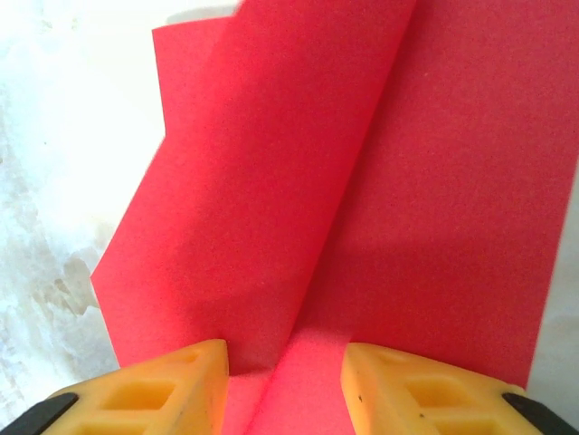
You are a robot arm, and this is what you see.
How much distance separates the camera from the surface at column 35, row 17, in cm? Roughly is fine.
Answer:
Roughly 13 centimeters.
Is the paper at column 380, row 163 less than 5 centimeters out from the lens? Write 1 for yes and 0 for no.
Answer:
0
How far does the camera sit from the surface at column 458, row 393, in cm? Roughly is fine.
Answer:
Roughly 7 centimeters.
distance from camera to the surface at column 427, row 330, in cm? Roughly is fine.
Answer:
Roughly 7 centimeters.
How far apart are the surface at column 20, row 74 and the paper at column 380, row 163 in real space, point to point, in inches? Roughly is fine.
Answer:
Roughly 6 inches.
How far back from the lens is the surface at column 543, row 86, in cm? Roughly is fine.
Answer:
Roughly 6 centimeters.
